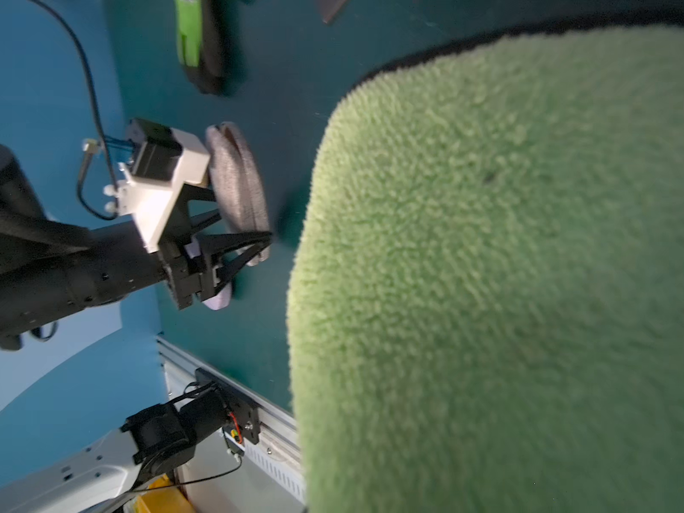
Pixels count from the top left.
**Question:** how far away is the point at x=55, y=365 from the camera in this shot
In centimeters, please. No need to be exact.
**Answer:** 68 cm from the camera.

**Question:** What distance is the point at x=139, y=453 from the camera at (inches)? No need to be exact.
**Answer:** It's about 17 in away.

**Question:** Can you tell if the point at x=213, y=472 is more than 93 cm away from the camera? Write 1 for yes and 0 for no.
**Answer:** 0

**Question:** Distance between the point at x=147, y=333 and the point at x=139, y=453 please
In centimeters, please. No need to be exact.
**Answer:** That's roughly 41 cm.

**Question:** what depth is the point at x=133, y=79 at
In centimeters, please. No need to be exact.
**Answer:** Depth: 60 cm.

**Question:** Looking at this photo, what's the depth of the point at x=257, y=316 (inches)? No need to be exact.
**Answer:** Roughly 17 in.

